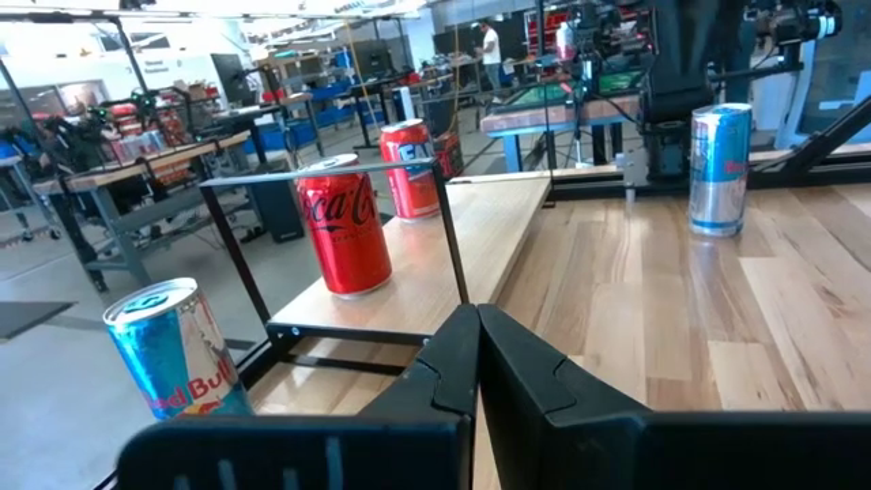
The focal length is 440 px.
the red can seen at (336, 196) real-world length: 11 cm.
depth of the red can seen at (336, 196): 37 cm.
width (the red can seen at (336, 196)): 6 cm.
